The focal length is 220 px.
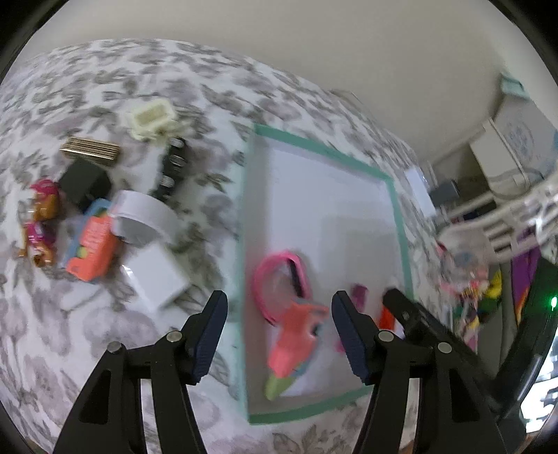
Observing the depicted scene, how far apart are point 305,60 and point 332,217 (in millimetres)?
366

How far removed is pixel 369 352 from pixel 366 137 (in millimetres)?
424

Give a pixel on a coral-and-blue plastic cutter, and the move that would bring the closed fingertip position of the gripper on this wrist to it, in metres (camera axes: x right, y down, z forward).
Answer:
(296, 342), offset (0.015, 0.047, 0.025)

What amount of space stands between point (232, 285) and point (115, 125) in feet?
0.78

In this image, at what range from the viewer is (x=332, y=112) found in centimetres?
34.9

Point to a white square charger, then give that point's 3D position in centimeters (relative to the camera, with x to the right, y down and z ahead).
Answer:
(157, 279), at (-8.9, 2.9, 13.8)

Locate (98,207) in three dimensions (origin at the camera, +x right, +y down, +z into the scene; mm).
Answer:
(-154, -28, 134)

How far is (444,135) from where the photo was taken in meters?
0.43

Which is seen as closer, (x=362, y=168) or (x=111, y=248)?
(x=111, y=248)

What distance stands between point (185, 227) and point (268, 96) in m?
0.25

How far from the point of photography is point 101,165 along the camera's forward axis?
0.16 metres

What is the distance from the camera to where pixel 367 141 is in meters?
0.37

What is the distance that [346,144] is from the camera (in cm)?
33.0

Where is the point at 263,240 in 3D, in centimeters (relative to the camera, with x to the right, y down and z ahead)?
(-1.5, 0.1, 21.0)

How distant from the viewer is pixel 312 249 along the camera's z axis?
231mm

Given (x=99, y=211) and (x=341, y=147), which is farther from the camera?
(x=341, y=147)

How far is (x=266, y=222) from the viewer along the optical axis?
21.7 centimetres

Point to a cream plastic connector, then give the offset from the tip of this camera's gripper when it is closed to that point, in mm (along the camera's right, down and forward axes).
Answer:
(151,116), offset (-136, -167, 42)

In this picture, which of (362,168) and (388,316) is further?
(362,168)

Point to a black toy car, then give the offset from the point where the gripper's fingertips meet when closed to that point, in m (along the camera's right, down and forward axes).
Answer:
[173, 167], offset (-0.092, -0.098, 0.035)

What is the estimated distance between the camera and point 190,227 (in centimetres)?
18.6
